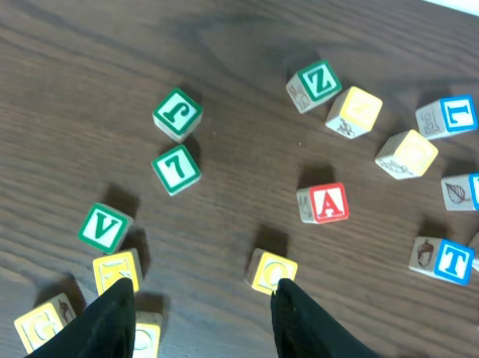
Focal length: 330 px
How far must the fingertips go to be at the yellow block at 415,154?
Answer: around 0.259 meters
Would you say the yellow-edged block at 116,266 is left or right of the gripper?
Answer: left
The yellow-edged block at 116,266 — how far ahead of the fingertips along the approach axis?
Answer: around 0.122 meters
